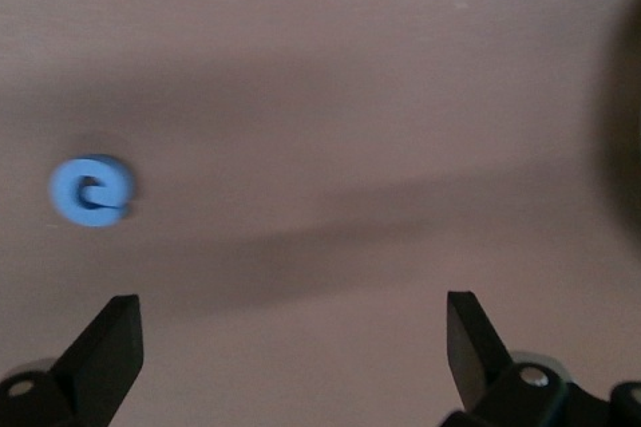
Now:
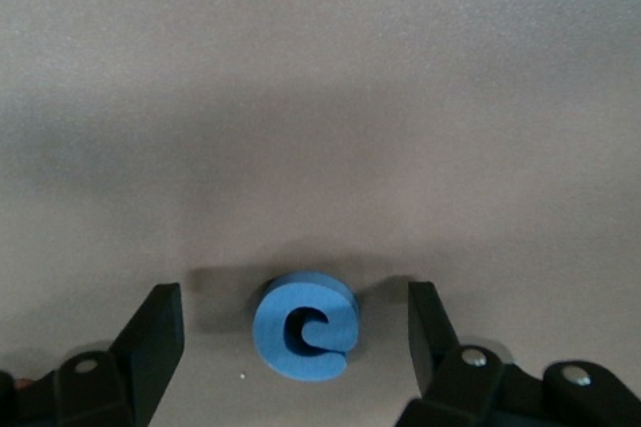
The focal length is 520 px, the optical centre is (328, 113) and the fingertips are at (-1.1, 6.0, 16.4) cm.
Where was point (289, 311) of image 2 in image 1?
[75, 177]
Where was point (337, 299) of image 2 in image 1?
[110, 173]
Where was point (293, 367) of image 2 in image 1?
[79, 216]
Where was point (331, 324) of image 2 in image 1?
[104, 188]
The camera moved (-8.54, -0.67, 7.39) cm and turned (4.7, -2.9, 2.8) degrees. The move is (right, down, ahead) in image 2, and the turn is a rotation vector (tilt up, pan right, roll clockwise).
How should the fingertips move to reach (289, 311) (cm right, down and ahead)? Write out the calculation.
Same point in image 1: (75, 177)
Lens distortion: small
Without the rotation = (75, 177) rotated by (-4.7, 2.9, -2.8) degrees = (108, 230)
Disparity in x = 108 - 289 = -181 px
Pixels from centre = 108 - 328 = -220 px
Depth = (focal length × move right - pixels from centre × move ahead) / disparity = (520 × (-8.54) - (-220) × 7.39) / (-181) = (-4440.8 - (-1625.8)) / (-181) = -2815 / (-181) = 15.6 cm
Right of the camera = (x - centre x) × depth / focal length = (289 - 328) × 15.6 / 520 = -1.2 cm
Down from the camera = (y - centre y) × depth / focal length = (311 - 113) × 15.6 / 520 = 5.9 cm
From the fingertips = (right, down, depth) - fingertips = (-1.2, 5.9, 15.6) - (-1.1, 6.0, 16.4) = (-0.1, -0.1, -0.8) cm
Is that point where the fingertips would close? yes
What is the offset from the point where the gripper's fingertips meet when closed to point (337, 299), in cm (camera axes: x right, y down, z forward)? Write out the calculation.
Same point in image 1: (110, 173)
Lens distortion: small
Without the rotation = (110, 173) rotated by (-4.7, 2.9, -2.8) degrees = (142, 225)
Disparity in x = 142 - 337 = -195 px
Pixels from centre = 142 - 328 = -186 px
Depth = (focal length × move right - pixels from centre × move ahead) / disparity = (520 × (-8.54) - (-186) × 7.39) / (-195) = (-4440.8 - (-1374.54)) / (-195) = -3066.26 / (-195) = 15.7 cm
Right of the camera = (x - centre x) × depth / focal length = (337 - 328) × 15.7 / 520 = 0.3 cm
Down from the camera = (y - centre y) × depth / focal length = (299 - 113) × 15.7 / 520 = 5.6 cm
From the fingertips = (right, down, depth) - fingertips = (0.3, 5.6, 15.7) - (-1.1, 6.0, 16.4) = (1.4, -0.4, -0.7) cm
Is that point where the fingertips would close? yes
